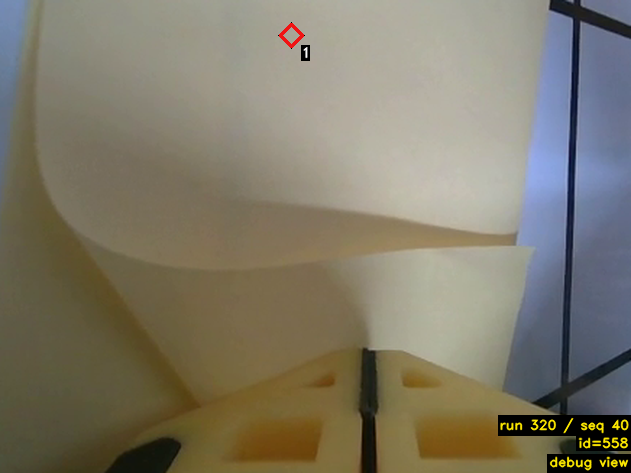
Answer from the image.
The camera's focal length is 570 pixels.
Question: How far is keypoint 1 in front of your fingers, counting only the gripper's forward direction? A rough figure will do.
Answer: 0.02 meters

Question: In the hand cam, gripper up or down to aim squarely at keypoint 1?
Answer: up

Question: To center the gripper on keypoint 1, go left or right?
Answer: left

